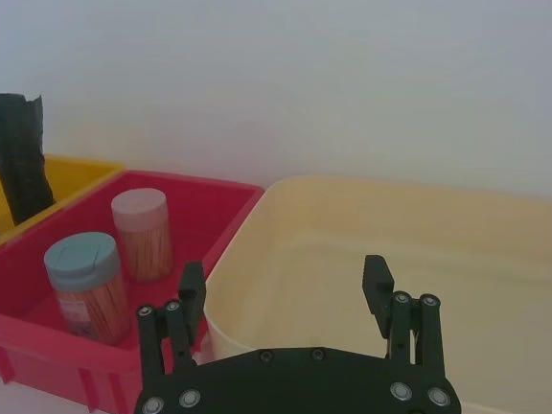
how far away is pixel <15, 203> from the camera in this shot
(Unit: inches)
16 in
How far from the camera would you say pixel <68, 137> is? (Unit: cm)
50 cm
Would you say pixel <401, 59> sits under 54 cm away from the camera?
yes
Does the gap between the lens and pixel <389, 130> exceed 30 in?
no
